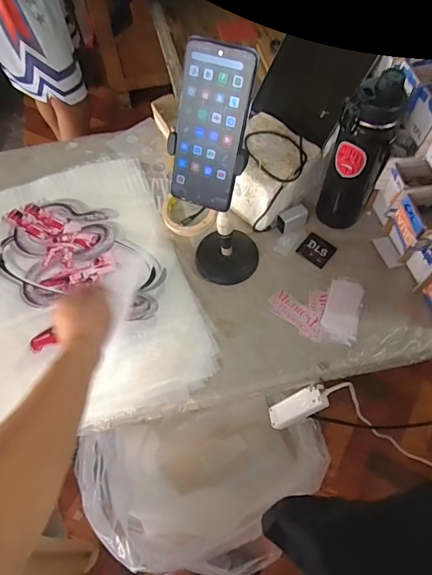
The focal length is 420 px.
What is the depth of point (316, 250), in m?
0.748
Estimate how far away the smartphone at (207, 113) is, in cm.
45.6
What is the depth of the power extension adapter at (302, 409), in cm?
75.5
